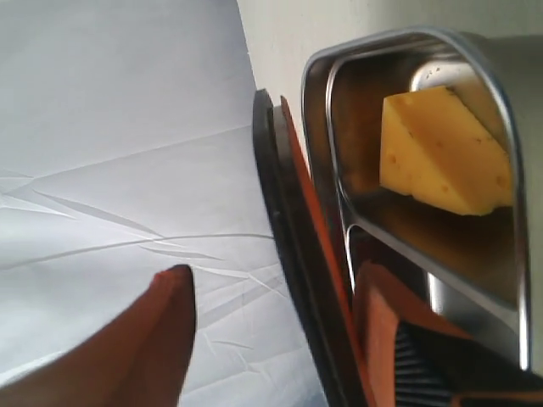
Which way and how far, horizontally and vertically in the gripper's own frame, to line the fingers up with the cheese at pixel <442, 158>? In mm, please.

Shift 70 mm to the right and 21 mm up.

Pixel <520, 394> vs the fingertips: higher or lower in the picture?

In the picture, pixel <520, 394> appears lower than the fingertips.

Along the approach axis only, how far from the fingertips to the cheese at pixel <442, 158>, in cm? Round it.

7 cm forward.

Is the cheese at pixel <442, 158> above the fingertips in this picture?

Yes.

